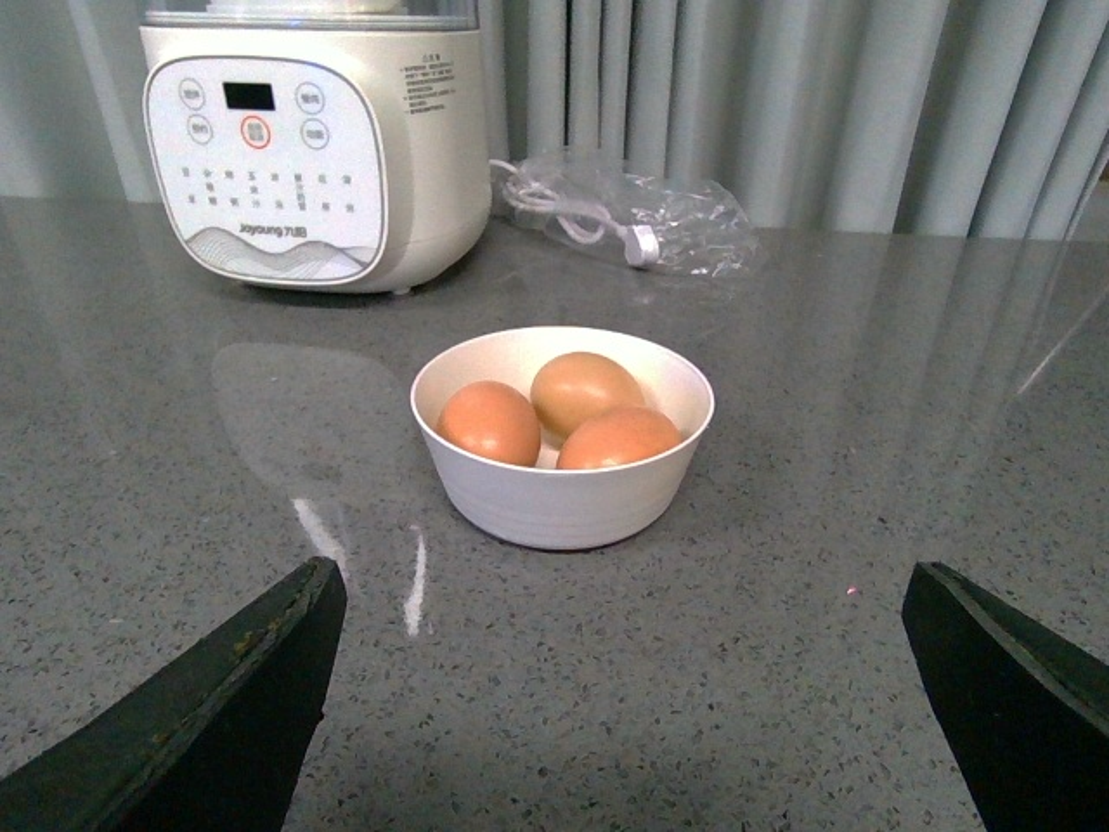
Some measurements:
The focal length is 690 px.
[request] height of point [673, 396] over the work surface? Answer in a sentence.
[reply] Relative to the work surface, the height of point [673, 396] is 3.5cm.
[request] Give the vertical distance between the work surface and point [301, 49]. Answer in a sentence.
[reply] Point [301, 49] is 15.7cm above the work surface.
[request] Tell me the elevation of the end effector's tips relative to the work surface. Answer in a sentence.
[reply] To bring its tips level with the work surface, the hand must descend 10.5cm.
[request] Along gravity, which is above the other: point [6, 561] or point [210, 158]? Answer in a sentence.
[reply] The one that's higher is point [210, 158].
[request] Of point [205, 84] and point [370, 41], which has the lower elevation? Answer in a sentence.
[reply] Of point [205, 84] and point [370, 41], point [205, 84] is lower.
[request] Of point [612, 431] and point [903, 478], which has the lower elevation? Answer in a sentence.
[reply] Of point [612, 431] and point [903, 478], point [903, 478] is lower.
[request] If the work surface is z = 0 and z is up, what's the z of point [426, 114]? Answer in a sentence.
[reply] Point [426, 114] is 12.2cm above the work surface.
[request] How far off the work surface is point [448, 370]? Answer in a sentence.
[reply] Point [448, 370] is 4.4cm above the work surface.
